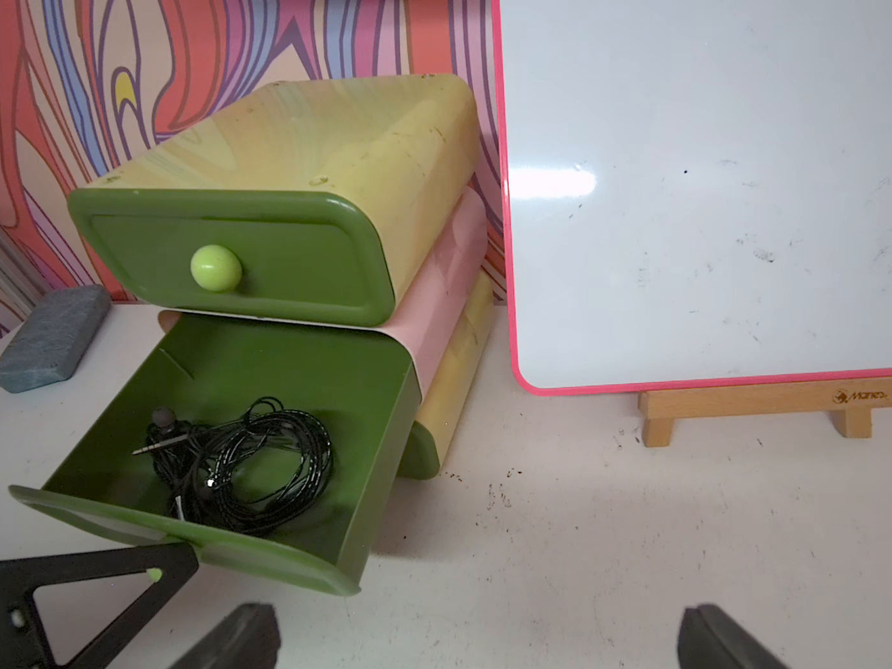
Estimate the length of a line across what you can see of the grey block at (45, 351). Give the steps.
True span ≈ 15.7 cm
Opposite edges: (17, 392), (91, 285)
Apparent span = √((91 − 17)² + (392 − 285)²) = 130 px
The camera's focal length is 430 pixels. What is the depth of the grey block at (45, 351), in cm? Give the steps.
Depth = focal length × true span ÷ apparent span = 430 × 15.7 ÷ 130 = 51.9 cm
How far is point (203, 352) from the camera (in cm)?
34.0
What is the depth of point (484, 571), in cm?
30.7
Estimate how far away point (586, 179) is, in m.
0.305
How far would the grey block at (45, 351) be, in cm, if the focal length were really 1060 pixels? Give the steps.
Depth = focal length × true span ÷ apparent span = 1060 × 15.7 ÷ 130 = 128.0 cm
